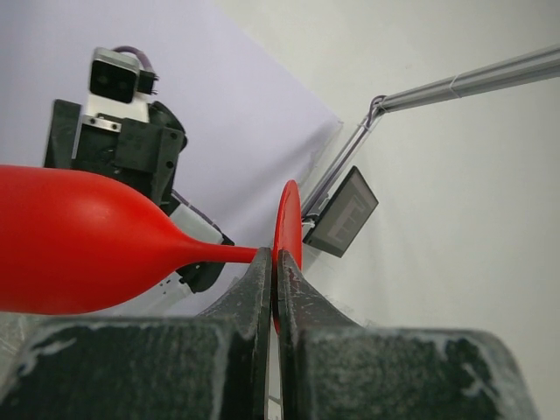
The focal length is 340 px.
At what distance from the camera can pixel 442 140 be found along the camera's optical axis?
108.5cm

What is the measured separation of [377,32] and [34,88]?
884mm

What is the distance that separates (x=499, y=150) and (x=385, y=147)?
1.436ft

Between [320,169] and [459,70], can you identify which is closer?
[320,169]

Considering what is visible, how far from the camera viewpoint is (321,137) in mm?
958

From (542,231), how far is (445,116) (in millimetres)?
609

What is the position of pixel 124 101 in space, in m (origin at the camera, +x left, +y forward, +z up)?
(0.160, 0.352, 0.114)

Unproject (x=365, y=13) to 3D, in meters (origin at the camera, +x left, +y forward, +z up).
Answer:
(-0.238, 0.939, 0.550)

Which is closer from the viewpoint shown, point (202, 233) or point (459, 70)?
point (202, 233)

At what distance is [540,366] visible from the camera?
1352 mm

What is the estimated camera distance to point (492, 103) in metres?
1.115

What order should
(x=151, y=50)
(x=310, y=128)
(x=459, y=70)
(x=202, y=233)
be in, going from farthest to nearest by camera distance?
(x=459, y=70) → (x=310, y=128) → (x=151, y=50) → (x=202, y=233)

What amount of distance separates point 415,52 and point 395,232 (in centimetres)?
54.1

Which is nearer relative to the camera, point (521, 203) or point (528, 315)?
point (521, 203)

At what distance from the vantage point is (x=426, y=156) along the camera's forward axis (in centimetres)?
108.0

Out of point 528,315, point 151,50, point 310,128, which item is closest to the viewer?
point 151,50

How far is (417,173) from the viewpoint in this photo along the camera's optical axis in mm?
1083

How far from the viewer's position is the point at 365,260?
1.085 meters

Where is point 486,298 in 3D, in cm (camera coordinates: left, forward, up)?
(-75.0, 123.0, -31.4)

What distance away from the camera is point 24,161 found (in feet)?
2.603

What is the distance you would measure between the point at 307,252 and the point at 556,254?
100.1 cm

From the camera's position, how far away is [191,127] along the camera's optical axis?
0.867 m

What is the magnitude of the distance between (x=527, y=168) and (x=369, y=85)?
68.4 cm
